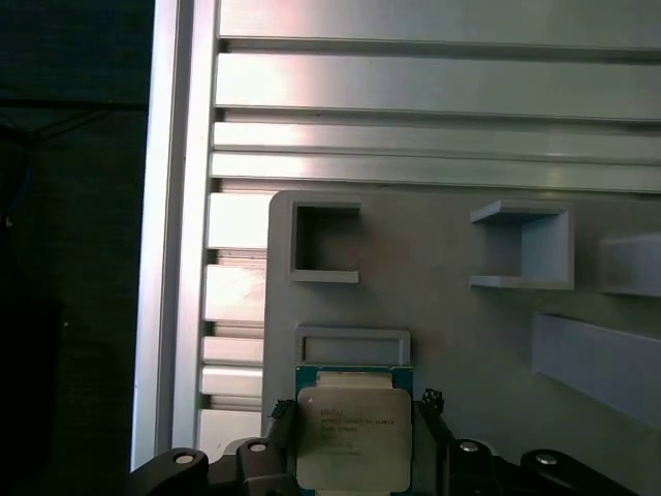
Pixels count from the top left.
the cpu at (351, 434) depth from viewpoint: 153 millimetres
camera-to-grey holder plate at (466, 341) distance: 216 millimetres
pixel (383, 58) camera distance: 228 millimetres
